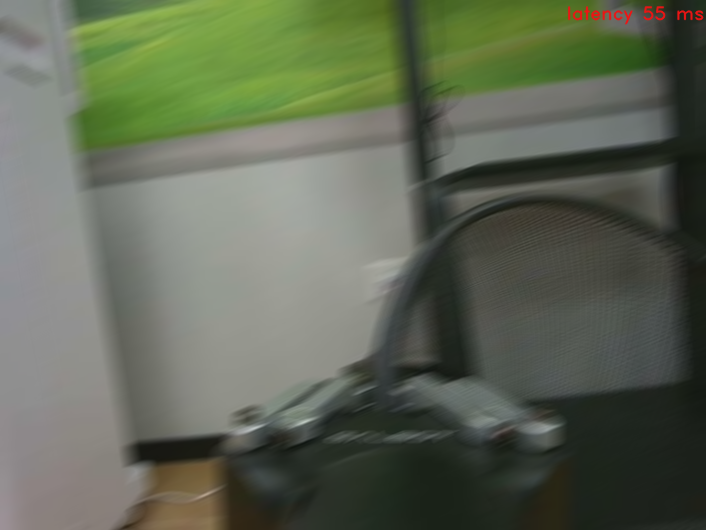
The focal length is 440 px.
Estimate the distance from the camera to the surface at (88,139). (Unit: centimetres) ~100.5 cm
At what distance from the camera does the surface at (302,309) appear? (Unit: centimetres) ~102.5 cm
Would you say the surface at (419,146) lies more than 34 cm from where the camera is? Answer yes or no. yes
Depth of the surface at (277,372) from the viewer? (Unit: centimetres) ~104.3 cm
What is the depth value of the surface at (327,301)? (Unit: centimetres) ~101.9 cm
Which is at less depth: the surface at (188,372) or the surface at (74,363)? the surface at (74,363)
